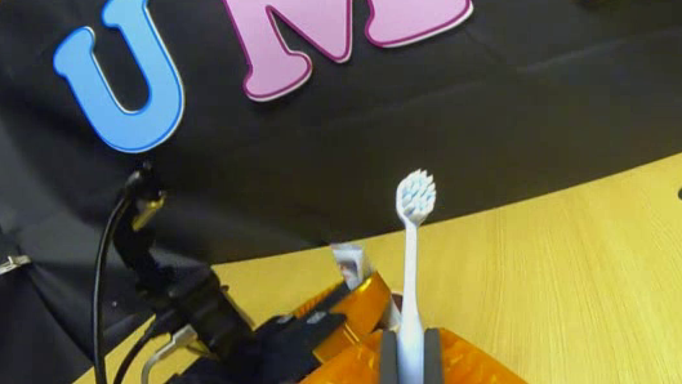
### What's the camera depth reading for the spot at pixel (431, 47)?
About 498 millimeters.

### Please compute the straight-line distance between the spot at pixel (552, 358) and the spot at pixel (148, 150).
Somewhere around 746 millimeters.

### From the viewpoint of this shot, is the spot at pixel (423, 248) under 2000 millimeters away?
yes

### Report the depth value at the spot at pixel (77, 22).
627 millimeters from the camera.

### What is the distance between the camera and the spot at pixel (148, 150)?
Somewhere near 736 millimeters.

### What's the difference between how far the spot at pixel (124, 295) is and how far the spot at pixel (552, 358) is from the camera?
The spot at pixel (124, 295) sits 639 millimeters further back.

